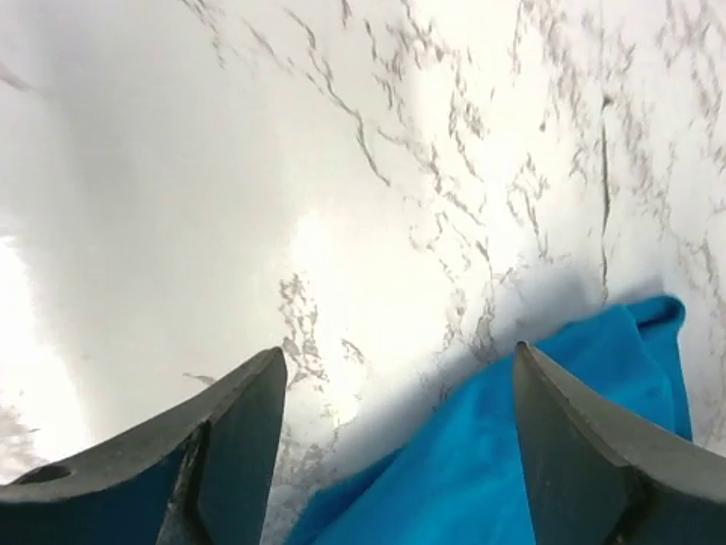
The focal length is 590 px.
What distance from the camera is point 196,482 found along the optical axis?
3.27 inches

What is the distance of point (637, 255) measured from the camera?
29.0cm

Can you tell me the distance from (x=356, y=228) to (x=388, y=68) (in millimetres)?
60

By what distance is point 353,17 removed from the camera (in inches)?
8.14

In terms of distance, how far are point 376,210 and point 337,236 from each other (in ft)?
0.060

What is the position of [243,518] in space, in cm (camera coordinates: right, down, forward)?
(-2.1, 4.4, 10.6)

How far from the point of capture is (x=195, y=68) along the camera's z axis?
0.192 meters

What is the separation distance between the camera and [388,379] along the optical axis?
0.249 metres

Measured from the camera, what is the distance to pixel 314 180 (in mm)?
216

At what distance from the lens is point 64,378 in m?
0.199

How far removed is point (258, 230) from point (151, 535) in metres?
0.151

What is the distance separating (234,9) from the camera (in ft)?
0.629

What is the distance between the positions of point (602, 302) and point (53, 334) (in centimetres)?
23.8

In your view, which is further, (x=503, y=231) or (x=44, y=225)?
(x=503, y=231)

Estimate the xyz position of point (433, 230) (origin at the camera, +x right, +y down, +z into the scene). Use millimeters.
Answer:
(29, -17, 240)

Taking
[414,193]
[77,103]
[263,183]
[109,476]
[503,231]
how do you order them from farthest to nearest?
[503,231]
[414,193]
[263,183]
[77,103]
[109,476]

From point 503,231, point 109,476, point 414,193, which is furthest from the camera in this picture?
point 503,231

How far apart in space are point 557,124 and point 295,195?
0.121 metres

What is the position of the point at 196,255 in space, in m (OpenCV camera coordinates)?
(-0.056, -0.006, 0.206)

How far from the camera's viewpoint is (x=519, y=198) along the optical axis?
0.253 m

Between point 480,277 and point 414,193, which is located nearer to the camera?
point 414,193

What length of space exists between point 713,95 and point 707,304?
115 mm

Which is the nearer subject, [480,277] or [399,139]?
[399,139]
